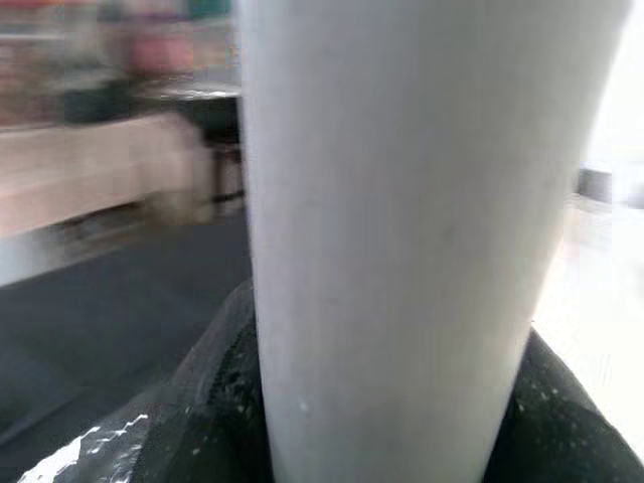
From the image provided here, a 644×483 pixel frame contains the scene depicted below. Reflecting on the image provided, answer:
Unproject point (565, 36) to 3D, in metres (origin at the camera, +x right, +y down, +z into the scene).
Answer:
(0.024, -0.020, 0.039)

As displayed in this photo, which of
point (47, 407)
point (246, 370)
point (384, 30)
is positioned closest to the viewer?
point (384, 30)

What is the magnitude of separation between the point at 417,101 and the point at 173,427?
0.051 metres

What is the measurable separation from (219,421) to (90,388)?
0.277 m

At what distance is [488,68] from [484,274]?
0.083ft

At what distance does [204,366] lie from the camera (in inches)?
2.37

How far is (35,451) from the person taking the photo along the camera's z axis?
241mm

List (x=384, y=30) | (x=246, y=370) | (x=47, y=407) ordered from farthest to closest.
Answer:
(x=47, y=407)
(x=246, y=370)
(x=384, y=30)

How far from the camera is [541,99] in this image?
0.043 metres

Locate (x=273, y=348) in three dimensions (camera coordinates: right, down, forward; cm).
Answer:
(-0.7, 1.5, 5.5)

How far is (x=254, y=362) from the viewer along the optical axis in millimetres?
61

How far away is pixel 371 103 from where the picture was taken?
0.043m

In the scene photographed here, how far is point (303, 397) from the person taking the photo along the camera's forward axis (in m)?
0.054

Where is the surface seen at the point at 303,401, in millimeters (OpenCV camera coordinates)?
(-3, 22, 54)

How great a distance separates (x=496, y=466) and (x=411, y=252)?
0.127 ft

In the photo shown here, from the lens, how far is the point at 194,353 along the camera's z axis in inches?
2.55

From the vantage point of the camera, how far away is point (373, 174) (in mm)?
46

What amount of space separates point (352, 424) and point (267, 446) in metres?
0.016

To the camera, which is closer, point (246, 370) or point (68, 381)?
point (246, 370)

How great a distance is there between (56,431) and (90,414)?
1.9 centimetres

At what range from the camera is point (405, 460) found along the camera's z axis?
0.055 m

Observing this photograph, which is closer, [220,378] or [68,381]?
[220,378]

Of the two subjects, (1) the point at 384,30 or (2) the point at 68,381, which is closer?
(1) the point at 384,30
